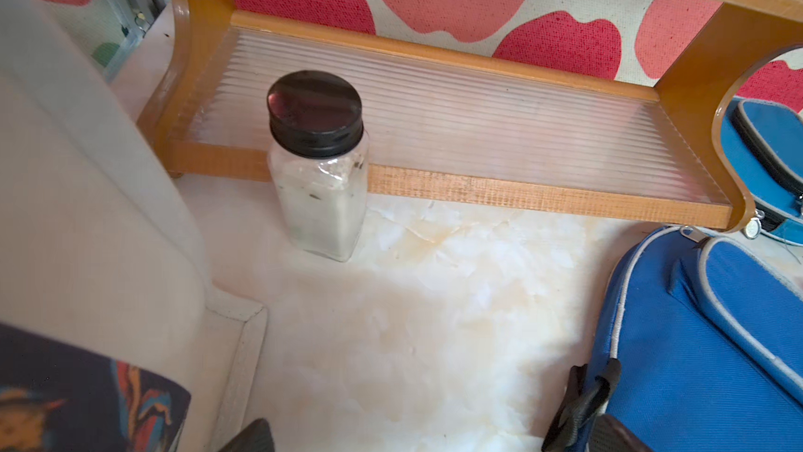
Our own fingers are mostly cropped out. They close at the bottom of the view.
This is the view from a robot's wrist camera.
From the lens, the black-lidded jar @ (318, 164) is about 5.8 in away.
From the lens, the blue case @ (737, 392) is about 7.3 in away.
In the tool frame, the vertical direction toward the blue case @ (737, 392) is down.
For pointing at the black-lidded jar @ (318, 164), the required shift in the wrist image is up.
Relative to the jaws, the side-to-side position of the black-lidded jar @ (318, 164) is 2.0 in left.
